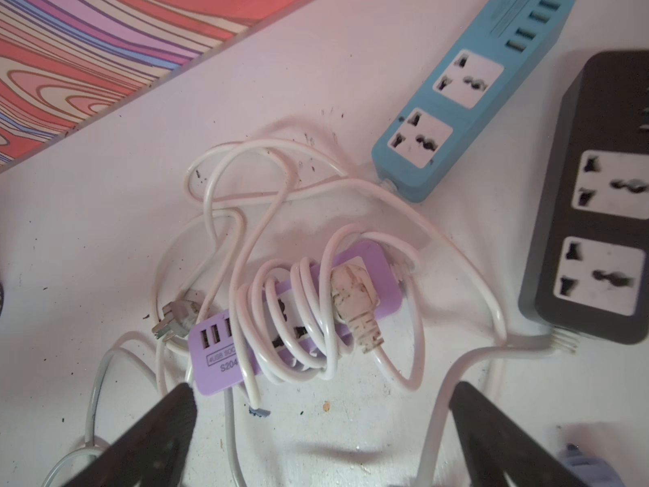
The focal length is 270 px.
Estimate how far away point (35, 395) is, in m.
0.360
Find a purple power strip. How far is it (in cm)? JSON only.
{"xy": [211, 343], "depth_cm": 20.8}
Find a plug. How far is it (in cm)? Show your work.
Pixel: (354, 303)
Endpoints: (347, 264), (365, 353)
Size in the image = √((365 - 347)² + (353 - 264)²) = 91 px
Real size ≈ 5.1 cm
Distance = focal length · real size / size in the image = 270 · 5.1 / 91 = 15.1 cm
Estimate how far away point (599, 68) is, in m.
0.176
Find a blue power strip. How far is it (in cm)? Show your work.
Pixel: (511, 34)
Endpoints: (442, 60), (500, 107)
Size in the image = √((500 - 442)² + (107 - 60)²) = 75 px
Real size ≈ 5.6 cm
Distance = focal length · real size / size in the image = 270 · 5.6 / 75 = 20.2 cm
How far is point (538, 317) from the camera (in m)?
0.169
